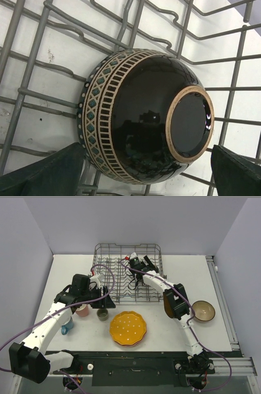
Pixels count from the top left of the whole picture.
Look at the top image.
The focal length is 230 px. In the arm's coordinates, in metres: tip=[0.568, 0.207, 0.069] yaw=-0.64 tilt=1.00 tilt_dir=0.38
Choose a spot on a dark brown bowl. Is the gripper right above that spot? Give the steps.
Dark brown bowl: at (150, 117)
Going straight down, the gripper lands at: (146, 146)
Offset right in the picture ~ -0.005 m
Offset up in the picture ~ 0.020 m
Picture right, in the arm's axes = (cos(yaw), sin(yaw)) = (cos(-0.64), sin(-0.64)) = (0.802, -0.597)
Picture up, in the arm's axes = (-sin(yaw), cos(yaw)) = (0.597, 0.802)
Move = offset right * picture right + offset up * picture up = -0.005 * (0.802, -0.597) + 0.020 * (0.597, 0.802) = (0.008, 0.019) m
Goal = tip + move = (0.568, 0.207) + (0.008, 0.019) = (0.576, 0.226) m
Length of the move = sqrt(0.008**2 + 0.019**2) = 0.021 m
Lined up (within 0.02 m)? 0.021 >= 0.02, so no
